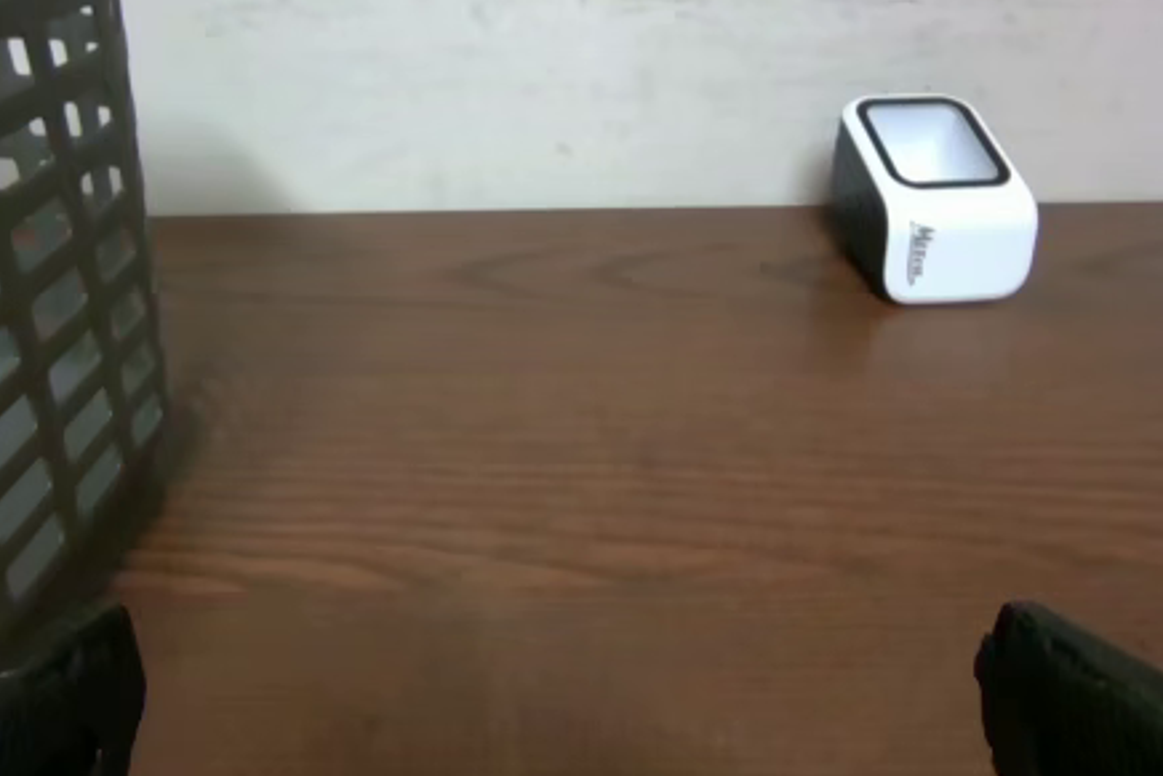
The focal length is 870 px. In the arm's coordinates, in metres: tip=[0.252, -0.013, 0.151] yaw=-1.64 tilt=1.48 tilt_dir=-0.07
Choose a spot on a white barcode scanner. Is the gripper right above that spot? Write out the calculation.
White barcode scanner: at (934, 212)
Where the gripper would land: below the image
Gap right in the image ≈ 0.211 m
Gap up in the image ≈ 0.382 m
Image right, in the arm's axes = (cos(yaw), sin(yaw)) = (cos(-1.64), sin(-1.64)) = (-0.069, -0.998)
Image up, in the arm's axes = (-sin(yaw), cos(yaw)) = (0.998, -0.069)
Move = gap right × image right + gap up × image up = 0.211 × (-0.069, -0.998) + 0.382 × (0.998, -0.069) = (0.367, -0.237) m
New position = tip + move = (0.252, -0.013) + (0.367, -0.237) = (0.619, -0.250) m
Length of the move = √(0.367² + (-0.237)²) = 0.437 m
Lined up (within 0.02 m)? 0.437 ≥ 0.02, so no
